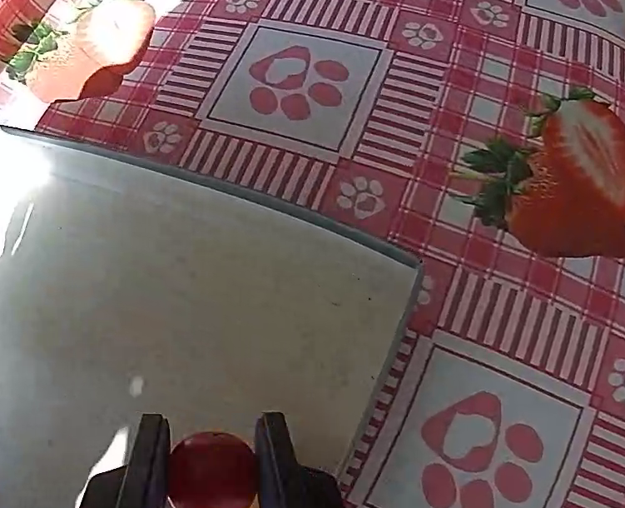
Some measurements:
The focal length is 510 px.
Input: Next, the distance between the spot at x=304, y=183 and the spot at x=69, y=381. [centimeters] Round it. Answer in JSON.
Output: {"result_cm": 13}
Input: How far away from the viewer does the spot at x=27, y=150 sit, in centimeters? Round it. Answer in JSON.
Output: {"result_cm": 21}
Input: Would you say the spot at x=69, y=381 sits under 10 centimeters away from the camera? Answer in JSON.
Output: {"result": false}
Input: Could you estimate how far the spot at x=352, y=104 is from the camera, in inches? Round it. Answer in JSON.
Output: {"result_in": 9}
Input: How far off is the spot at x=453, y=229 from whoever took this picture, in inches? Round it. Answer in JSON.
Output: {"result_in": 8}
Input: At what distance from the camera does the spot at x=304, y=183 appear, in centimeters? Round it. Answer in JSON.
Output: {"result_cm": 21}
